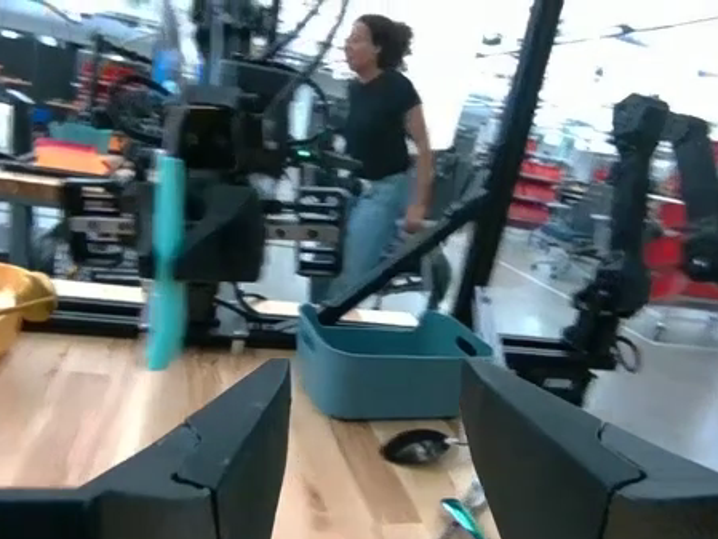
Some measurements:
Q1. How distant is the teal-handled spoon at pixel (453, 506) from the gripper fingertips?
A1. 356 millimeters

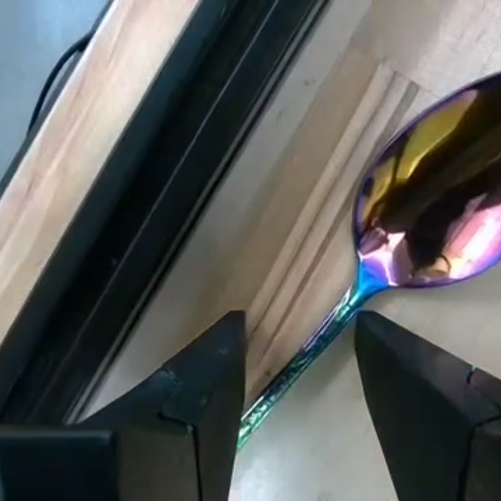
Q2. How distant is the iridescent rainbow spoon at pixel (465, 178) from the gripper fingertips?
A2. 50 millimeters

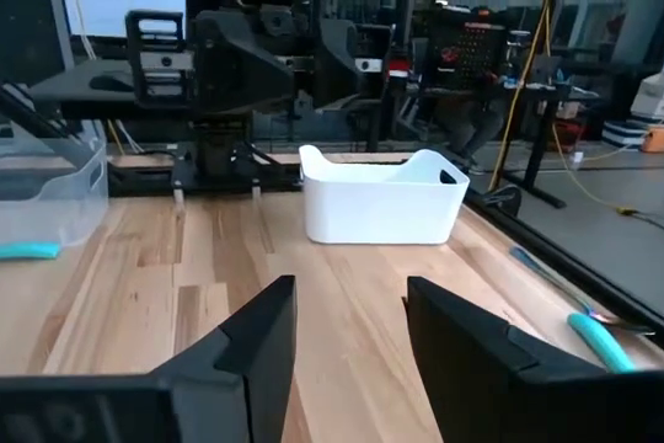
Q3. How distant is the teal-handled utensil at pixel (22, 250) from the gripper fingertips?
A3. 415 millimeters

